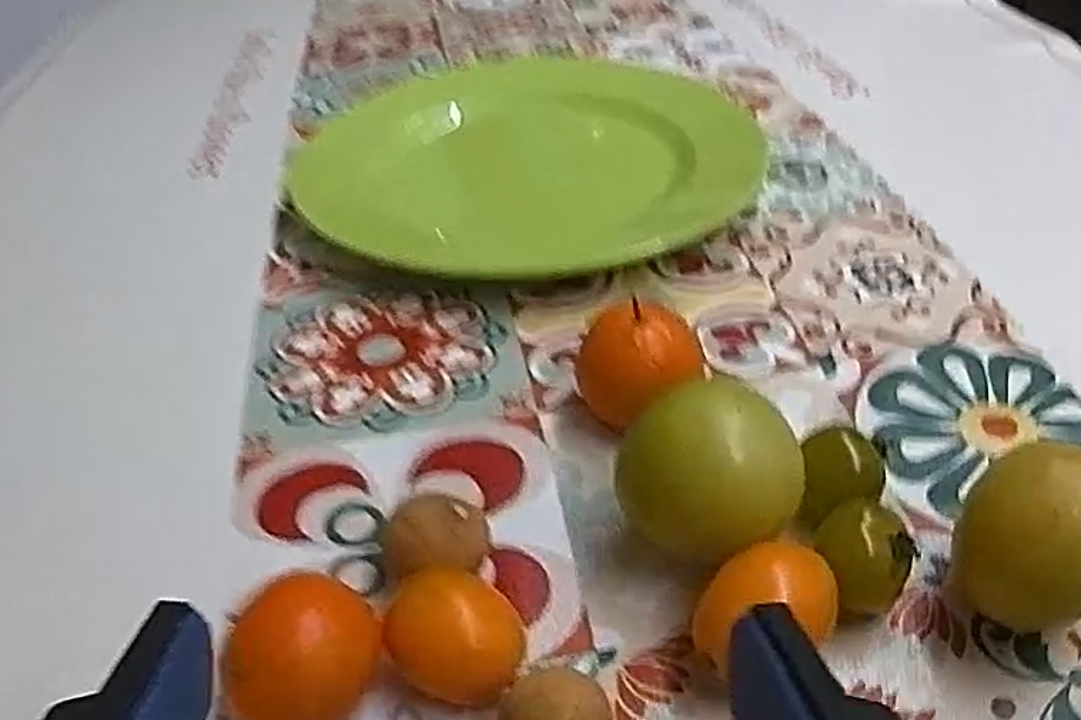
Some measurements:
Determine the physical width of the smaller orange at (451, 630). I'd estimate 0.033 metres.
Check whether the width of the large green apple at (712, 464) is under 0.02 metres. no
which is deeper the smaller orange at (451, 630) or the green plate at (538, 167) The green plate is the farther one.
